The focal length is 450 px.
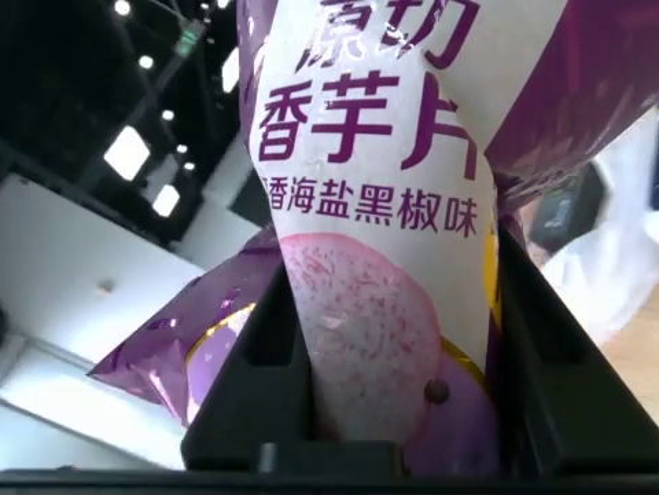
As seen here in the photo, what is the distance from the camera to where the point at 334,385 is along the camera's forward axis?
78mm

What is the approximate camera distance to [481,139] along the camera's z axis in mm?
79

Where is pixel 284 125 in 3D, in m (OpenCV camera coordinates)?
(-0.008, -0.023, 0.085)

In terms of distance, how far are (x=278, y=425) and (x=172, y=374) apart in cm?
6.2

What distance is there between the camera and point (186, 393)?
119 millimetres

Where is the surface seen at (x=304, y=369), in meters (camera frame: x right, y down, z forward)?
(-0.004, 0.021, 0.078)

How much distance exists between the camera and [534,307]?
86 mm

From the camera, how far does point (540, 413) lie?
6.8 centimetres

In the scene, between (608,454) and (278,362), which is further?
(278,362)

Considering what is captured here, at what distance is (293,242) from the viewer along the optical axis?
3.18 inches

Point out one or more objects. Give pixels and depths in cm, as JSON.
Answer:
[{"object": "snack bag", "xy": [382, 275], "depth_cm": 7.6}]

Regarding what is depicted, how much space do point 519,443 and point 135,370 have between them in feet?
0.335

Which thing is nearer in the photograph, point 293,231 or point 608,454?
point 608,454

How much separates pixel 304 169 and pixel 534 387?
54mm

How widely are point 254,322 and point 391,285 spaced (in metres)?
0.029

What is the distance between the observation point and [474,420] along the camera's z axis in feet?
0.254

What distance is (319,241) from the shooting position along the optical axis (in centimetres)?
7.8
